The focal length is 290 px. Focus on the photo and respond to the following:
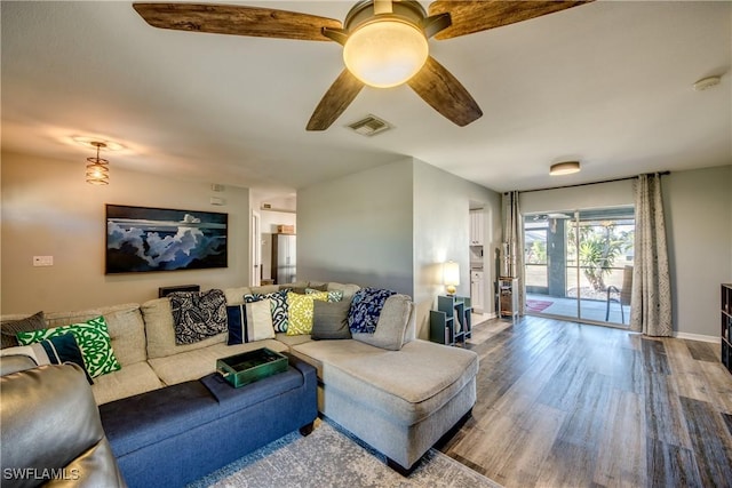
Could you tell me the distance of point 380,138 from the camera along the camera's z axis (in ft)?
9.73

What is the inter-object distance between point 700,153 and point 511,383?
3.63 meters

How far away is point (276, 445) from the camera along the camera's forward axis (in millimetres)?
1997

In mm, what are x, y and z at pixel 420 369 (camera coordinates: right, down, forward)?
(377, 874, 2027)

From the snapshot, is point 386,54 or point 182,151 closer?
point 386,54

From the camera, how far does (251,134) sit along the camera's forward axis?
112 inches

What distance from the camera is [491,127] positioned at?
271 cm

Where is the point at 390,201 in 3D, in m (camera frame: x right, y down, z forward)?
(0.32, -0.55, 3.80)

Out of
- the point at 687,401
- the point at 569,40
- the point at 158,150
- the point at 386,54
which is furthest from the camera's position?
the point at 158,150

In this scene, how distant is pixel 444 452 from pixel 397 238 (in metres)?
2.28

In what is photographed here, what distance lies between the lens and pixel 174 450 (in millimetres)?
1518

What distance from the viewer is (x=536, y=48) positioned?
1.65 metres

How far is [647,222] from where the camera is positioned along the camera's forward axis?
446cm

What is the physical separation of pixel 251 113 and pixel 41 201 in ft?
10.7

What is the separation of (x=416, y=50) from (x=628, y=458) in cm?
270

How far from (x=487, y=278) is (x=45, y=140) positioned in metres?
6.43

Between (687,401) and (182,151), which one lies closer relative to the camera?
(687,401)

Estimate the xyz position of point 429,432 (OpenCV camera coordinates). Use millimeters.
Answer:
(402, 1196, 1851)

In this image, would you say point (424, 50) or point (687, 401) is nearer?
point (424, 50)

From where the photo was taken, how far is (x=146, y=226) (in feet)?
14.0

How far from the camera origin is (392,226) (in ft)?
12.3

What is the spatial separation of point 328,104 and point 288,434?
7.48 ft

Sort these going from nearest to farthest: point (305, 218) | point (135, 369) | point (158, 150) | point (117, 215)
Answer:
1. point (135, 369)
2. point (158, 150)
3. point (117, 215)
4. point (305, 218)
